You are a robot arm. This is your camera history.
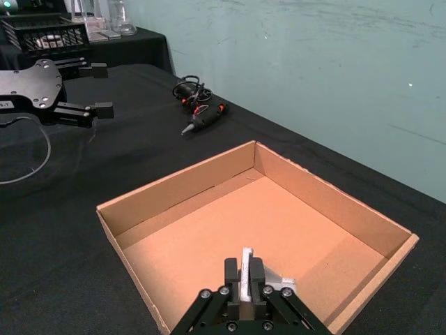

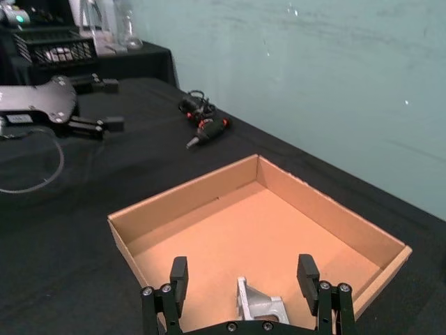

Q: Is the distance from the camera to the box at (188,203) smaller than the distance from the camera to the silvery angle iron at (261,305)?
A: Nope
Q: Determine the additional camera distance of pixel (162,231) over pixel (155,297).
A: About 17.2cm
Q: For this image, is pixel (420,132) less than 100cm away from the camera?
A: Yep
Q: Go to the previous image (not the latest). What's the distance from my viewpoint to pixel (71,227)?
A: About 28.6cm
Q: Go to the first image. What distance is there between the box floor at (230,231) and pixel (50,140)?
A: About 33.2cm
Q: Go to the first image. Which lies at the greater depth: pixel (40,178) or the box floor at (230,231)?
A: Pixel (40,178)
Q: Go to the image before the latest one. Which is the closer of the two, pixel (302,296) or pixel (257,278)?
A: Pixel (257,278)
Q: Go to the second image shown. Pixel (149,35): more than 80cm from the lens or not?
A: Yep
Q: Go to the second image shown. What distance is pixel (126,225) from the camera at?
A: About 27.9cm
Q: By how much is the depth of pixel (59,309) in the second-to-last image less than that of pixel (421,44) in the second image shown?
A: 29.1cm
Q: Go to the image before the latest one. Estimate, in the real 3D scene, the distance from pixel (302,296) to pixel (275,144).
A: About 24.3cm
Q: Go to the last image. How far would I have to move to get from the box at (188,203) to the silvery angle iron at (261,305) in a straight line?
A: About 14.2cm
